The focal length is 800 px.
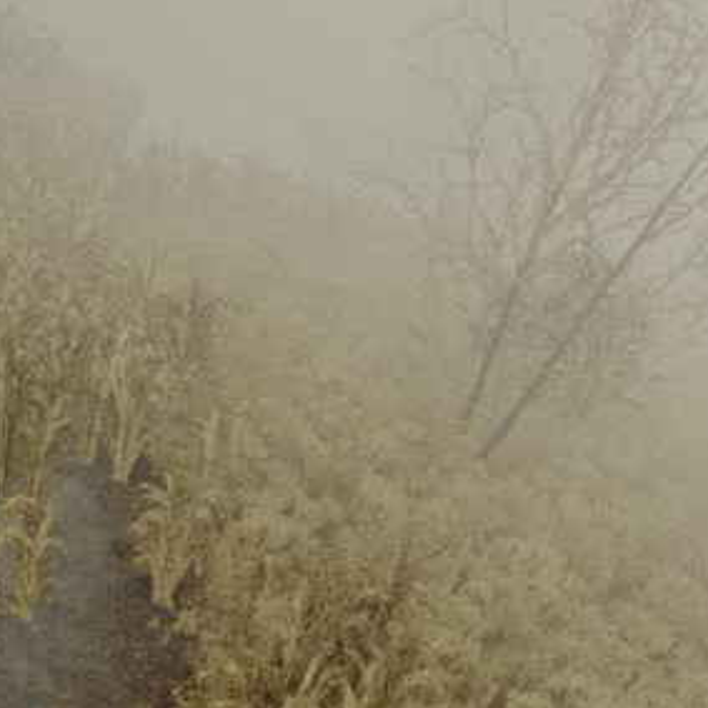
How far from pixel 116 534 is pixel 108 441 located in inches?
48.3

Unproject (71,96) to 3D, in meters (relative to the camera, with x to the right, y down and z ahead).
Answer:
(-8.98, -8.10, 25.86)

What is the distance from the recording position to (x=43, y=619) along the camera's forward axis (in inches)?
267

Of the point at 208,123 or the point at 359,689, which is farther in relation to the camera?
the point at 208,123

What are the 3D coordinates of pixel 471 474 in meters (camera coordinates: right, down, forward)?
(1.73, 1.80, 11.73)

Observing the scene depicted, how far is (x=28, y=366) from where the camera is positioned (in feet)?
25.1

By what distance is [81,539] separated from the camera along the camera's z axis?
794cm

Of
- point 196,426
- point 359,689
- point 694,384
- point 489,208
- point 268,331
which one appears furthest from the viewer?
point 489,208

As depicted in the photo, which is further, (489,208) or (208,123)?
(208,123)

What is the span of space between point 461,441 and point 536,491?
1365 mm

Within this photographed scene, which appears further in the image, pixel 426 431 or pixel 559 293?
pixel 559 293

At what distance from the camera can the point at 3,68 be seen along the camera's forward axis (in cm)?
2658

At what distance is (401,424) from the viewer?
38.2ft

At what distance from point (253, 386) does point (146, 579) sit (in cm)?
444

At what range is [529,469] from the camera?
12.4 meters

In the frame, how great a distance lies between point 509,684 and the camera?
7280 millimetres

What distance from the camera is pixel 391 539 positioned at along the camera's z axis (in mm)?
8627

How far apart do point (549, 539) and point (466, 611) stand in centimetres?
260

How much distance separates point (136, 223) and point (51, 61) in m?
14.6

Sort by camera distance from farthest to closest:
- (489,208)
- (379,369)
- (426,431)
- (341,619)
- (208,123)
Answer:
(208,123) > (489,208) > (379,369) > (426,431) > (341,619)
